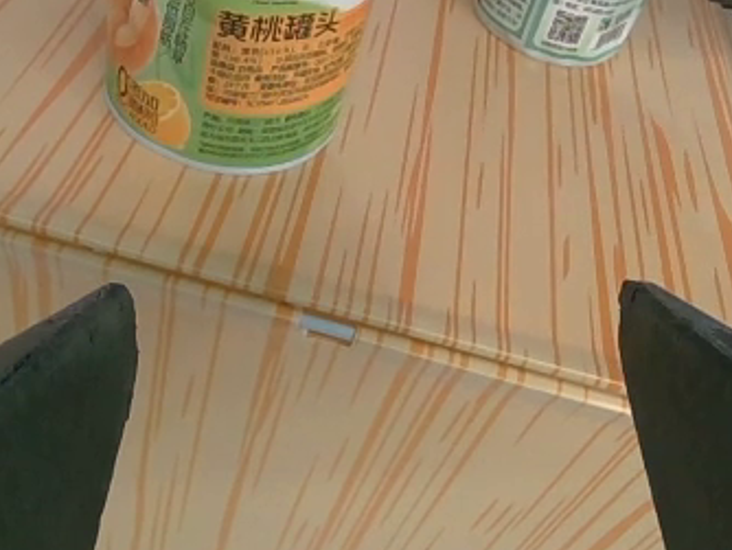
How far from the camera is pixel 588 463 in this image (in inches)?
10.11

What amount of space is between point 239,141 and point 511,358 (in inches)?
3.80

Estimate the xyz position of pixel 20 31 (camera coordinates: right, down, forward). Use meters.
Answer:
(-0.109, -0.077, 0.264)

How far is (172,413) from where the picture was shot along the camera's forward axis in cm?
27.4

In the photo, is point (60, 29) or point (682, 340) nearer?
point (682, 340)

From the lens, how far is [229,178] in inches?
9.75

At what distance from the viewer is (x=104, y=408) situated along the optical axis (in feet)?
0.442

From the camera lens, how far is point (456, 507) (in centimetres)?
29.0

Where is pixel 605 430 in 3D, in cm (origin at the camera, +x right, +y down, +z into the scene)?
(6.7, 4.3, 24.2)

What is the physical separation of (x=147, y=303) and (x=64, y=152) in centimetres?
5.0

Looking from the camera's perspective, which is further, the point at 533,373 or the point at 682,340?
the point at 533,373

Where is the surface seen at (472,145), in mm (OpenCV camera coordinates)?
(36, -44, 284)

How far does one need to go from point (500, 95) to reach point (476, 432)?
4.91 inches

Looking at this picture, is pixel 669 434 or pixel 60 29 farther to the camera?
pixel 60 29

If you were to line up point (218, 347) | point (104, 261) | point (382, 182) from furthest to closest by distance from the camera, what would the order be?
point (382, 182), point (218, 347), point (104, 261)

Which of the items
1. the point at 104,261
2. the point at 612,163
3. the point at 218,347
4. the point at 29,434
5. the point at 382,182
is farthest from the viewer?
the point at 612,163

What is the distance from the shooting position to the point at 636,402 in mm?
141

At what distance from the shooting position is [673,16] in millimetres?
372

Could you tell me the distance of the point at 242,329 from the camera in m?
0.233

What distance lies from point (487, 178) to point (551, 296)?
5.0cm

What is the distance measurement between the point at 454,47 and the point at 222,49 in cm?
12.8

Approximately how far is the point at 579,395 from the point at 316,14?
123 millimetres

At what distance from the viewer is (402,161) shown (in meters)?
0.271
